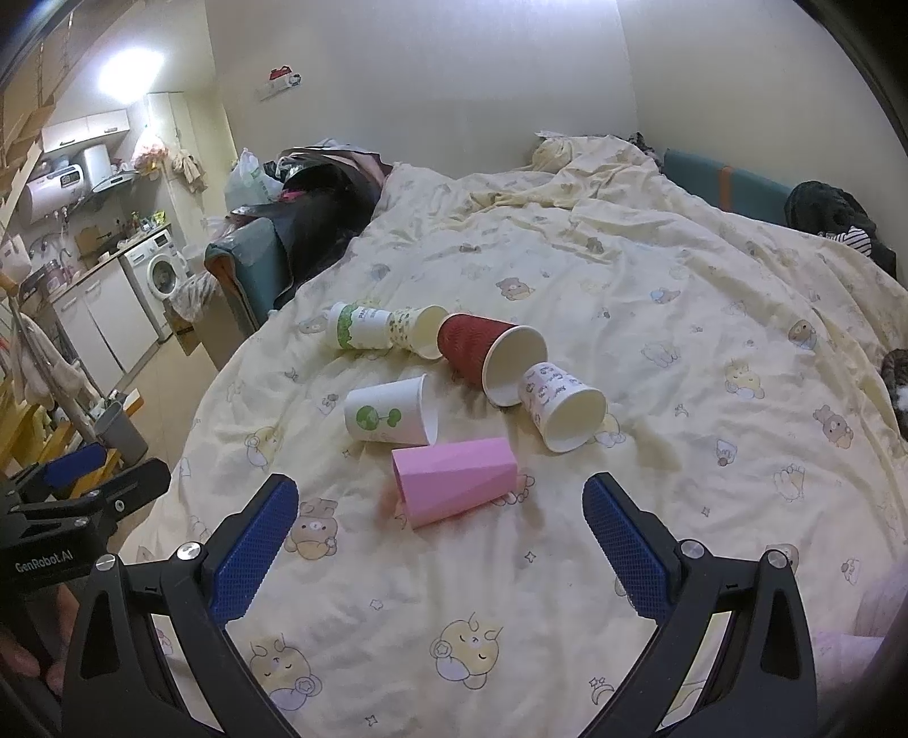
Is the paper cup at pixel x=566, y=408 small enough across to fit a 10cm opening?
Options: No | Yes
Yes
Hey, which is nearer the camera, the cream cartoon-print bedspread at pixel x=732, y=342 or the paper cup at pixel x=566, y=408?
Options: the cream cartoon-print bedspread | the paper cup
the paper cup
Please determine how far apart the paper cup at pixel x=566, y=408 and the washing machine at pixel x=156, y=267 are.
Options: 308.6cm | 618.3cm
308.6cm
